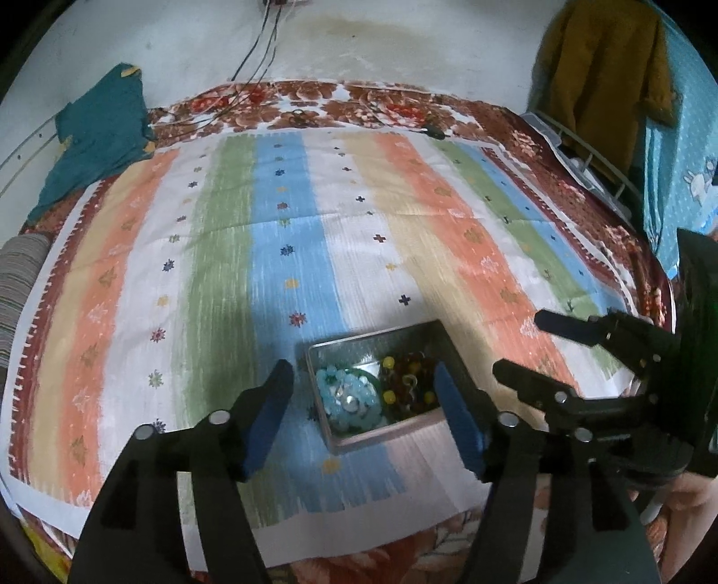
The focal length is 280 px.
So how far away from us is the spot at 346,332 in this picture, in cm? 32.9 cm
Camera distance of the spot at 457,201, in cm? 54.1 cm
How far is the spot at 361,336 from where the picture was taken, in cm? 25.6 cm
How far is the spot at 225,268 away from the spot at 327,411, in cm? 23.7 cm
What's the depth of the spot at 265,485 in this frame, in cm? 20.3 cm
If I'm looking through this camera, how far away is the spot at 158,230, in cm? 37.0 cm
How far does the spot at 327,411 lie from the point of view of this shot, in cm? 26.1 cm
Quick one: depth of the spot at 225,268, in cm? 35.0 cm
